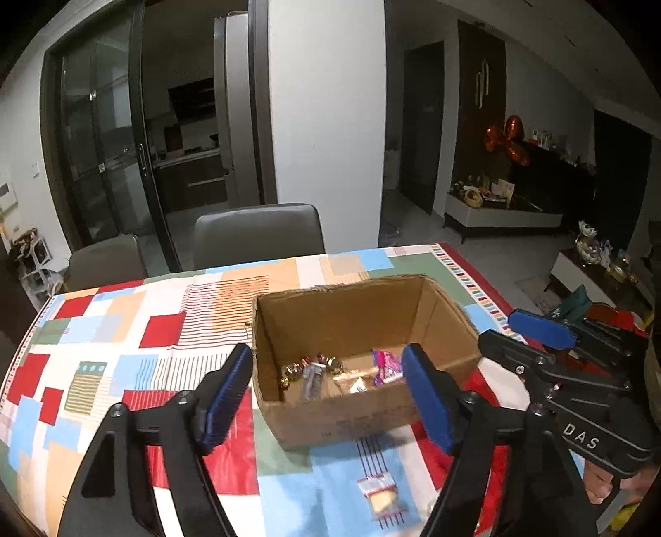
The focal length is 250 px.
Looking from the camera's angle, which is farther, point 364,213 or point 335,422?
point 364,213

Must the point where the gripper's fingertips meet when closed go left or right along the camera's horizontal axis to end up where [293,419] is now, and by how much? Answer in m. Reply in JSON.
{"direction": "left", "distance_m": 0.031}

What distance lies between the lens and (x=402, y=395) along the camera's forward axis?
21.5cm

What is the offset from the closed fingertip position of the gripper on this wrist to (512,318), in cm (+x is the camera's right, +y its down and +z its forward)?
(13.9, -0.6, 2.2)

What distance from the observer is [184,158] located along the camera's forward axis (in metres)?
2.579

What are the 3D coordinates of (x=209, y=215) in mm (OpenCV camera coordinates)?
(-340, -190, 660)

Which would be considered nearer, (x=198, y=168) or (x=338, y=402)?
(x=338, y=402)

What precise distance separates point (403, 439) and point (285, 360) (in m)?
0.210

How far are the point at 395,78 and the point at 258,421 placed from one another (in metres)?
3.815

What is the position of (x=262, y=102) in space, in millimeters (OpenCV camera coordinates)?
(-317, -865, 982)

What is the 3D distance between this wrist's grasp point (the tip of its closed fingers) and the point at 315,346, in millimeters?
243

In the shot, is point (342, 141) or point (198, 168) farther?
point (198, 168)

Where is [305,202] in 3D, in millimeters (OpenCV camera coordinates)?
(-121, -433, 1349)

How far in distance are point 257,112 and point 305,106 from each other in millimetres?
241

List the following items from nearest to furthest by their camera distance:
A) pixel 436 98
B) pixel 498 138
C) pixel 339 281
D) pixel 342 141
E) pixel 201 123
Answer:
pixel 339 281
pixel 342 141
pixel 498 138
pixel 436 98
pixel 201 123

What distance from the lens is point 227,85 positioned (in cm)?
103.8

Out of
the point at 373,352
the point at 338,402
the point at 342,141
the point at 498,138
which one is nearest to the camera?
the point at 338,402

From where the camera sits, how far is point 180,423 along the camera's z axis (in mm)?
69

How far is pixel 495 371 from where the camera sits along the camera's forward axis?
353mm

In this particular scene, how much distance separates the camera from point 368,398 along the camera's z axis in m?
0.202

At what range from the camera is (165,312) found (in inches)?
19.19

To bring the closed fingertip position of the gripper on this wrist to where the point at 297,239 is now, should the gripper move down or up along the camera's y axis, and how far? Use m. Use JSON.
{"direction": "up", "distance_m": 0.148}

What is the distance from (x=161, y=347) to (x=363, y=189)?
1271 mm

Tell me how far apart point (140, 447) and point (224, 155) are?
1.604 metres

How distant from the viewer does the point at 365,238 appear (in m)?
1.566

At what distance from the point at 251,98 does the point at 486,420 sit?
140.7cm

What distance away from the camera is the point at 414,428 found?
29.5cm
